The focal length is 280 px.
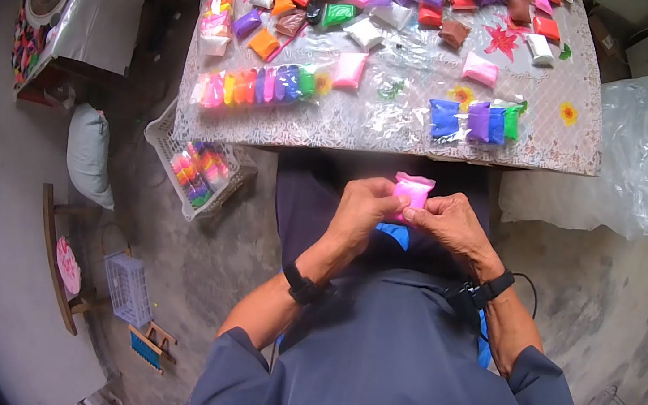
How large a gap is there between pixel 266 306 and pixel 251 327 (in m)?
0.04

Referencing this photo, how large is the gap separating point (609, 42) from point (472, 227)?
1.34 meters

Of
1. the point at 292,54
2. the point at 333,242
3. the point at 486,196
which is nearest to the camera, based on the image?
the point at 333,242

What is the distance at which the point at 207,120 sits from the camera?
516 mm

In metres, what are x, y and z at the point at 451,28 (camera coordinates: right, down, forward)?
(0.212, -0.300, 0.370)

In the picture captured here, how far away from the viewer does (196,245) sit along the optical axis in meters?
1.25

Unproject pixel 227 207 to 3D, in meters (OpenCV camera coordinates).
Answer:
(-0.439, 0.028, 1.194)

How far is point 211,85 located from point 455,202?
461mm

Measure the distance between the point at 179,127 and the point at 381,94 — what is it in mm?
431

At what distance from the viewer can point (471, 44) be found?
1.258ft

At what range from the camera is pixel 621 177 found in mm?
337

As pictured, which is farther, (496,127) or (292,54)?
(292,54)

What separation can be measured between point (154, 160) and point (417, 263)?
1.38 m

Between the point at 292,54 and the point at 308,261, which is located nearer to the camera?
the point at 308,261

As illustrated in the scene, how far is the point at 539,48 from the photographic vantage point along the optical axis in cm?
32.8

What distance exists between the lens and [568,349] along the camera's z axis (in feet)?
2.94

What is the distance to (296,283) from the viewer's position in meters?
0.34

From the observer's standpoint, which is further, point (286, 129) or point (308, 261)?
point (286, 129)

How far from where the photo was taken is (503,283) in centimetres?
29.9

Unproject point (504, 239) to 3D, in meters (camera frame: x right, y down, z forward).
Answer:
(0.722, 0.164, 0.943)

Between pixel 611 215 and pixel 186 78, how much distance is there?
1.08 m

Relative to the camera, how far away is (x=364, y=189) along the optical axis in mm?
365

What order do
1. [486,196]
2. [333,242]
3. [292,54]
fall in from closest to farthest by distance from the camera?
[333,242] < [292,54] < [486,196]
